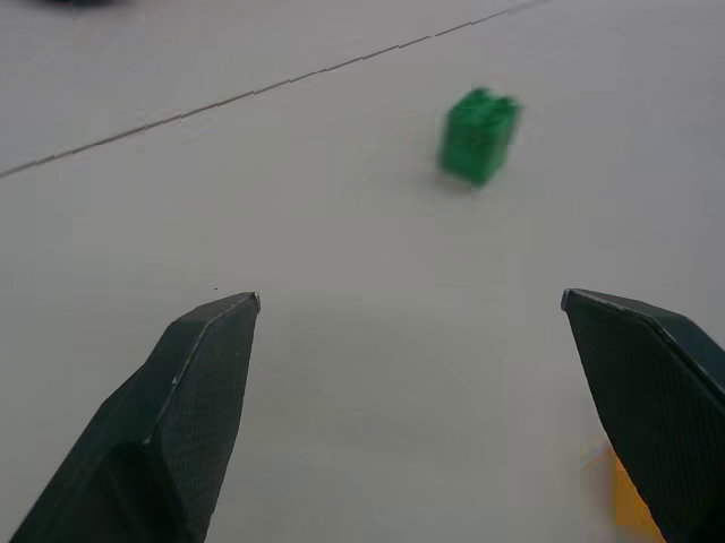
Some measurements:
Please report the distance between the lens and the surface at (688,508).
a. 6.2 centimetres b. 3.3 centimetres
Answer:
a
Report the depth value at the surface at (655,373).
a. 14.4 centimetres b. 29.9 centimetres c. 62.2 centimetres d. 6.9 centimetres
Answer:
d
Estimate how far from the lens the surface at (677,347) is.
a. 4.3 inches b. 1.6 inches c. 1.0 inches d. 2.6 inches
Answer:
d
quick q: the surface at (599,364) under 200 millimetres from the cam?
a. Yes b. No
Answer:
a
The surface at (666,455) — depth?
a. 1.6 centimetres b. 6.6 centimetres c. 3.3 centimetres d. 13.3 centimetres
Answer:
b
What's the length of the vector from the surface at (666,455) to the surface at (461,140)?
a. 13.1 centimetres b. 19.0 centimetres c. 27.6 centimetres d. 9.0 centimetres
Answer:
b
